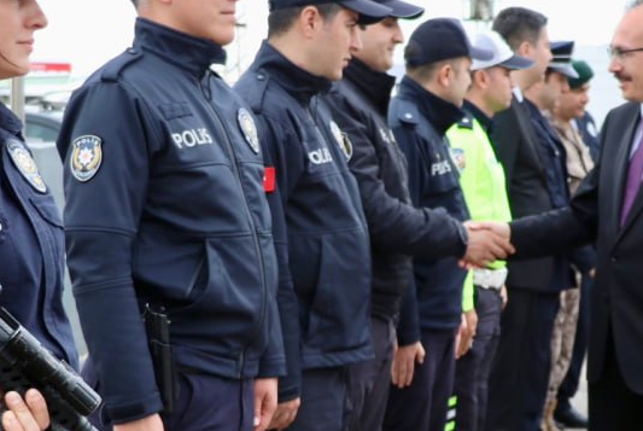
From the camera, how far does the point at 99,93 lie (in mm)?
3449

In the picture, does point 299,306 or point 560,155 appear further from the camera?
point 560,155

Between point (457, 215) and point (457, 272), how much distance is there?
241 millimetres

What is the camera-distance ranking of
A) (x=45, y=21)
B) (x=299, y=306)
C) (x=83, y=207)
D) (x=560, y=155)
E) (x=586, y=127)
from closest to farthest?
(x=45, y=21) < (x=83, y=207) < (x=299, y=306) < (x=560, y=155) < (x=586, y=127)

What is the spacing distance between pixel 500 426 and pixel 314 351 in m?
2.97

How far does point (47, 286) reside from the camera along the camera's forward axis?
271cm

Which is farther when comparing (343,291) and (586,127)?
(586,127)

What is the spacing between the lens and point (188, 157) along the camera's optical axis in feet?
11.3

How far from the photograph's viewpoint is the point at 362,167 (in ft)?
16.0

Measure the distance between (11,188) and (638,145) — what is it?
290cm

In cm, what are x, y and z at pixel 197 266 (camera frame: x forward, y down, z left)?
(348, 12, 29)

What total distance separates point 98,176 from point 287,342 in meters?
0.83

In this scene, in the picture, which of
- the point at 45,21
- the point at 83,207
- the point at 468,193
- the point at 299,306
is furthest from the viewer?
the point at 468,193

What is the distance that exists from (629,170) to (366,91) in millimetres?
935

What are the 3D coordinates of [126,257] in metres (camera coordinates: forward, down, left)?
(3.34, 0.10, 0.44)

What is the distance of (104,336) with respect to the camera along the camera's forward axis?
130 inches

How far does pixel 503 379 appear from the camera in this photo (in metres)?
7.06

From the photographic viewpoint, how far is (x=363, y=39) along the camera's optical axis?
16.9 feet

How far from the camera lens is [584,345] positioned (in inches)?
361

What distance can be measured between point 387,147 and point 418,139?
58 cm

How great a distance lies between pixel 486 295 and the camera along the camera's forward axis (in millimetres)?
6551

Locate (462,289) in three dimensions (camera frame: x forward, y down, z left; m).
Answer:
(5.84, 0.29, -0.56)

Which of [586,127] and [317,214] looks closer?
[317,214]
